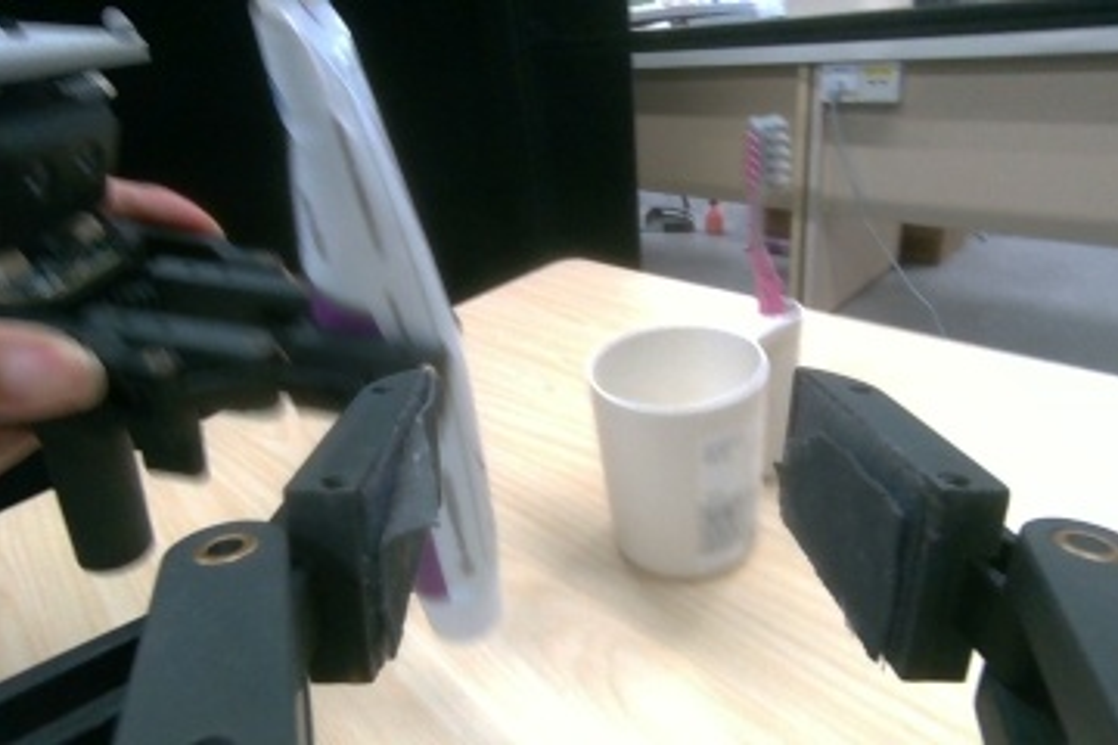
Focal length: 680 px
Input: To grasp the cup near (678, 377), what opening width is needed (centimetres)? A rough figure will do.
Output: The span of the cup near (678, 377) from edge to edge is 7 cm.
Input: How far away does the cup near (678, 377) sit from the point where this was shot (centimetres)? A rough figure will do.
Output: The distance between the camera and the cup near (678, 377) comes out to 33 cm.
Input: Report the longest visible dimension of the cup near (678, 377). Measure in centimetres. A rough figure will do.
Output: A ruler laid along the cup near (678, 377) would read about 11 cm.
